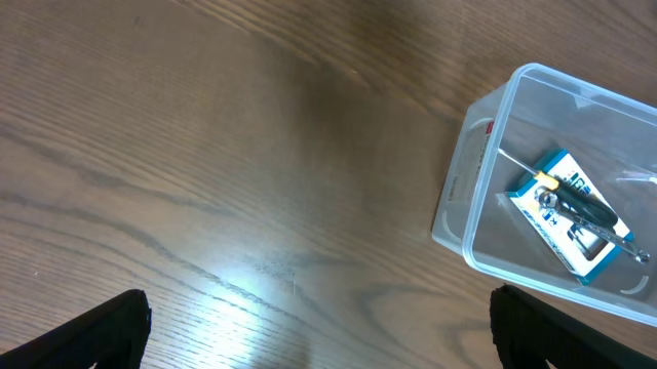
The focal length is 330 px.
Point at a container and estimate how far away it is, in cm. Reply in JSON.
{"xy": [548, 112], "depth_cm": 37.9}
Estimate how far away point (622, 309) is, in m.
0.299
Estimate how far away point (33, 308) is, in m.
0.321
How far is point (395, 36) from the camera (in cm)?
37.3
